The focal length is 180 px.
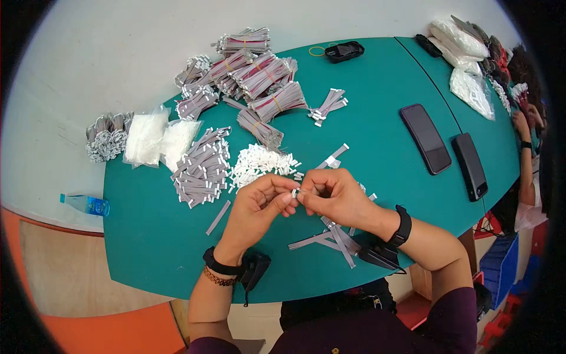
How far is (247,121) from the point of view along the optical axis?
0.358 metres

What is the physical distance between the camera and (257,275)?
268mm

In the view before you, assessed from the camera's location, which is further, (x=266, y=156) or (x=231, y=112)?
(x=231, y=112)

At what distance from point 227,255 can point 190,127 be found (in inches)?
12.51

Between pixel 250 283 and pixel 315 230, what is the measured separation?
0.488 feet

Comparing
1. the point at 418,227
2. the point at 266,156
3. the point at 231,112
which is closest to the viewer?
the point at 418,227

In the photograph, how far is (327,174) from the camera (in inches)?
9.09

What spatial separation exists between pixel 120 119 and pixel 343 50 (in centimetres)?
75.9

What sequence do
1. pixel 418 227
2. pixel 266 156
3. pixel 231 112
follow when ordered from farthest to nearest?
pixel 231 112
pixel 266 156
pixel 418 227

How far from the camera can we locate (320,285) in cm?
28.7

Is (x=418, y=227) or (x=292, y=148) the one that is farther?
(x=292, y=148)

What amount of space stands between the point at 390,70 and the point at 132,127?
0.732 m

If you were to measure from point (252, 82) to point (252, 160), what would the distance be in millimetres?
155

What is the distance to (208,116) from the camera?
0.435 metres

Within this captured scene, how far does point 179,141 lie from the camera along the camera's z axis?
15.31 inches

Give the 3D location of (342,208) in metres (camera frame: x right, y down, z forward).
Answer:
(0.083, 0.046, 0.214)

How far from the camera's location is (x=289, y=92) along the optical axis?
298mm

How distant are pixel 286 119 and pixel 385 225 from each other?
0.901 ft

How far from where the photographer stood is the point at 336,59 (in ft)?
1.259

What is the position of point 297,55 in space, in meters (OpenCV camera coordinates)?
(0.058, -0.324, 0.426)

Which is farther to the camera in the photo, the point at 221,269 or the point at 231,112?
the point at 231,112

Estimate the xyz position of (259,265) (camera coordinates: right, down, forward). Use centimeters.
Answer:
(-2.7, 14.9, 26.3)

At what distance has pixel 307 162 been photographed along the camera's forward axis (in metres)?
0.343
